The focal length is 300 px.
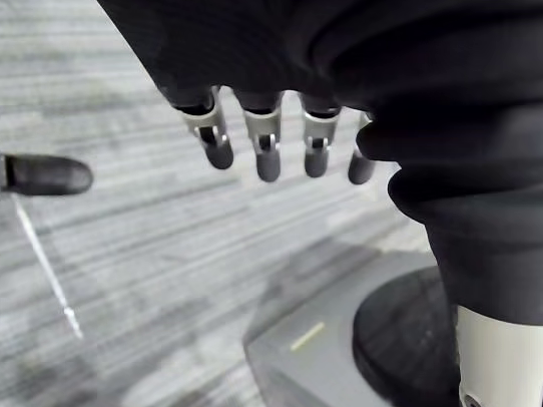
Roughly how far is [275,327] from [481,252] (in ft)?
2.402

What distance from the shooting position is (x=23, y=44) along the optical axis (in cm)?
56.1

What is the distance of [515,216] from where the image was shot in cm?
4.6

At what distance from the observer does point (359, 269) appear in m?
0.891

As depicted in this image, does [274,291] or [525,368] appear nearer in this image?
[525,368]

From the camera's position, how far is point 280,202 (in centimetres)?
79.4

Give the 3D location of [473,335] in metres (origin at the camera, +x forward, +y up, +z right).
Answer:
(0.062, -0.029, 0.045)

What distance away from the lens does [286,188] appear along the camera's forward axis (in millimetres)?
806

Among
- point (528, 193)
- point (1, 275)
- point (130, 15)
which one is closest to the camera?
point (528, 193)

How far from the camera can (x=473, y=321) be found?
61 millimetres

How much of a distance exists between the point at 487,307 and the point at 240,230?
0.688 m

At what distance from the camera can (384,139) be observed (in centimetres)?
6.2

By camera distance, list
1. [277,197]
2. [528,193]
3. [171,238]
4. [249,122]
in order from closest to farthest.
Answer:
[528,193] < [249,122] < [171,238] < [277,197]

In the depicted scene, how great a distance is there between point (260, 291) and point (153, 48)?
708mm

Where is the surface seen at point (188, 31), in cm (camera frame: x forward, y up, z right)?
(8.1, 4.2, -2.0)

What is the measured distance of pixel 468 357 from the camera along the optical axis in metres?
0.067

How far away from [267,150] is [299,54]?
8.9cm

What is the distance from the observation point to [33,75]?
1.847ft

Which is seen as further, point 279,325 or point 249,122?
point 279,325

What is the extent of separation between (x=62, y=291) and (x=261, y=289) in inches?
15.64

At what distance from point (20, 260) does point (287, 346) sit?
504 millimetres

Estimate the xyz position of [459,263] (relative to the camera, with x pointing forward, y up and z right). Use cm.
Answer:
(5.9, -1.2, 3.9)

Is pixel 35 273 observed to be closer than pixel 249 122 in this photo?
No
